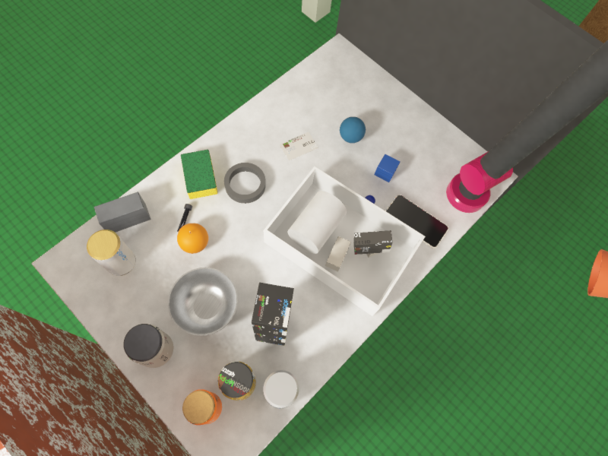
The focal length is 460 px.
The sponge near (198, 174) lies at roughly 109.5 cm from the camera.
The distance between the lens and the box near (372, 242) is 99.5 cm.
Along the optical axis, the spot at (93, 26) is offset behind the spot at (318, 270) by 146.5 cm.
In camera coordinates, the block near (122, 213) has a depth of 101.6 cm.
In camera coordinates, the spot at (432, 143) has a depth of 121.6 cm.
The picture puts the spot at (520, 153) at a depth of 90.0 cm.
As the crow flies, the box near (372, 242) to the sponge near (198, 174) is 43.9 cm.
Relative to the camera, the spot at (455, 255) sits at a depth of 209.9 cm.
